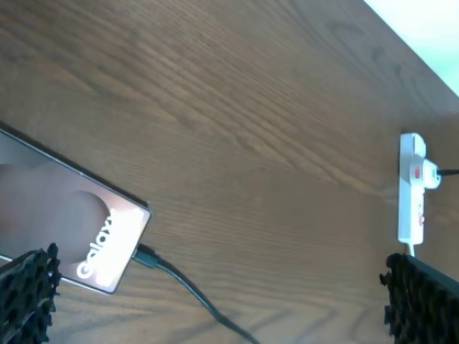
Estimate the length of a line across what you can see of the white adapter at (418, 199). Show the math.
Physical span: about 20.2 cm
Edges: (418, 243), (420, 135)
Apparent span = sqrt((420 - 418)^2 + (243 - 135)^2) = 108 px
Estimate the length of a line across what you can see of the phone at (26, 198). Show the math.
Physical span: about 8.1 cm
Edges: (0, 256), (48, 152)
Apparent span = sqrt((48 - 0)^2 + (256 - 152)^2) = 115 px
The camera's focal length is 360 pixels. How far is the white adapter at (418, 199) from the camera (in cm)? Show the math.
Distance from the camera = focal length * physical span / apparent span = 360 * 20.2 / 108 = 67.3 cm
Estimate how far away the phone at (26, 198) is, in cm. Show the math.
Distance from the camera = focal length * physical span / apparent span = 360 * 8.1 / 115 = 25.4 cm
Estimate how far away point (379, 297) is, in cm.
59.2
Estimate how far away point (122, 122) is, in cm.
32.5
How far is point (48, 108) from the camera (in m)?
0.28
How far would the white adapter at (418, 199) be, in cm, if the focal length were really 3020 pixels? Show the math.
Distance from the camera = focal length * physical span / apparent span = 3020 * 20.2 / 108 = 564.9 cm
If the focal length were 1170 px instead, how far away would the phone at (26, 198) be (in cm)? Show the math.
Distance from the camera = focal length * physical span / apparent span = 1170 * 8.1 / 115 = 82.4 cm
